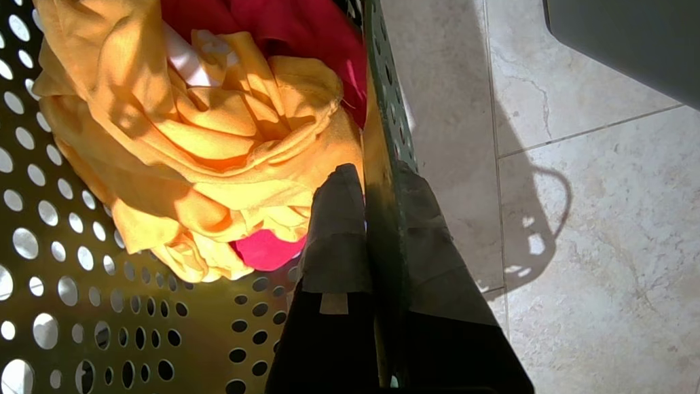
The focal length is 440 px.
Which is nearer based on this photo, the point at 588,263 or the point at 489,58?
the point at 489,58

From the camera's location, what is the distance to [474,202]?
21.28 inches

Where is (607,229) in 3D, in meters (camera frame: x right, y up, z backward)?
(0.342, -0.044, -0.592)

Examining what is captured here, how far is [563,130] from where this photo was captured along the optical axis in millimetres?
504

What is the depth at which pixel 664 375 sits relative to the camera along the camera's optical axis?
771mm

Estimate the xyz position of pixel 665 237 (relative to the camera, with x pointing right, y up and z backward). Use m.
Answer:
(0.434, -0.056, -0.612)

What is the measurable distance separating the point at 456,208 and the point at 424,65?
18.4cm

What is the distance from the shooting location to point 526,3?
0.425 metres

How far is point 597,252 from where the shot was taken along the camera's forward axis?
610 millimetres

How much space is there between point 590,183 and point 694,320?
36.5cm

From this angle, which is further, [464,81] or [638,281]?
[638,281]

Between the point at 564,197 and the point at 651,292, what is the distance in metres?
0.256

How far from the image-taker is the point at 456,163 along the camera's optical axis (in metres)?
0.510

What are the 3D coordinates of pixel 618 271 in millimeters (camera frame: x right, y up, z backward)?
(381, -106, -633)

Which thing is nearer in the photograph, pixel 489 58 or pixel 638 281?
pixel 489 58

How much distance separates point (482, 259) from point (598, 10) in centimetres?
33.8

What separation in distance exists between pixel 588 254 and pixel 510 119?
10.01 inches

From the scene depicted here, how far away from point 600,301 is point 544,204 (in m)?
0.221

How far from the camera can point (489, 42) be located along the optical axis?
44.1 centimetres

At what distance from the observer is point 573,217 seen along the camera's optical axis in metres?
0.573

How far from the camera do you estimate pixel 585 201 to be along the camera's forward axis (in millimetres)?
563
